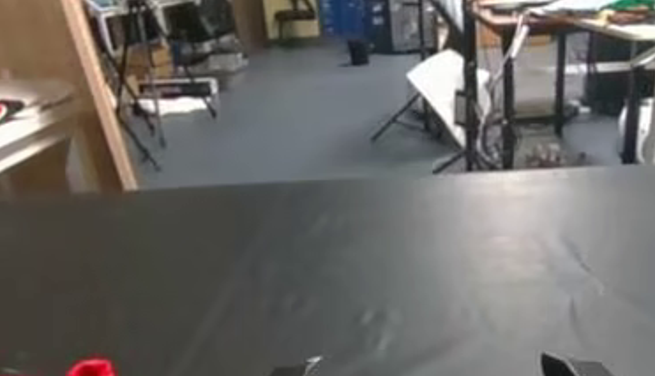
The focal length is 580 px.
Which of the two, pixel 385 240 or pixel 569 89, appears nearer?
pixel 385 240

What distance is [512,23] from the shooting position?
2.04 m

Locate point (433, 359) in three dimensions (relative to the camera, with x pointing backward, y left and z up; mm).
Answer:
(-334, -63, -102)

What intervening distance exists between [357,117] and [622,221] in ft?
11.83

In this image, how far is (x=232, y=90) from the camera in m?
5.24

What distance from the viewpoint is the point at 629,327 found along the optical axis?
33.1 cm

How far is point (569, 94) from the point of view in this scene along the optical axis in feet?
12.23

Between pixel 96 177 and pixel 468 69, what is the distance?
1.49 metres

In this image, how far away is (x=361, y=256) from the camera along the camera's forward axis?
1.521 ft

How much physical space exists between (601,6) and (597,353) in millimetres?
1541

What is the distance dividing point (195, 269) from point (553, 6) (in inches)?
65.79

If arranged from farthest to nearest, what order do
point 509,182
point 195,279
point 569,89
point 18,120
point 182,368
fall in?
point 569,89 > point 18,120 > point 509,182 > point 195,279 > point 182,368

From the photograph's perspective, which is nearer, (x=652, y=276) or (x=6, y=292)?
(x=652, y=276)

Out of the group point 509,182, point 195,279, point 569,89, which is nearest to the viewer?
point 195,279

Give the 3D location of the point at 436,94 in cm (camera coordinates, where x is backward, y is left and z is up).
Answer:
(-317.9, -60.6, 50.9)

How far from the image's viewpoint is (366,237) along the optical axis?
1.616ft

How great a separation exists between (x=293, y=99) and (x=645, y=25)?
3451 mm

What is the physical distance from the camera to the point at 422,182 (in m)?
0.59

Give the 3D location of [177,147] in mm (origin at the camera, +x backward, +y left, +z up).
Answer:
(-3815, 916, 244)

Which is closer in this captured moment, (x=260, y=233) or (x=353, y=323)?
(x=353, y=323)

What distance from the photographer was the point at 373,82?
16.374 feet

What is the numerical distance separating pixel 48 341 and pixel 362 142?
10.320 ft

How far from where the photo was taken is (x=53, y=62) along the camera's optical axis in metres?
1.43
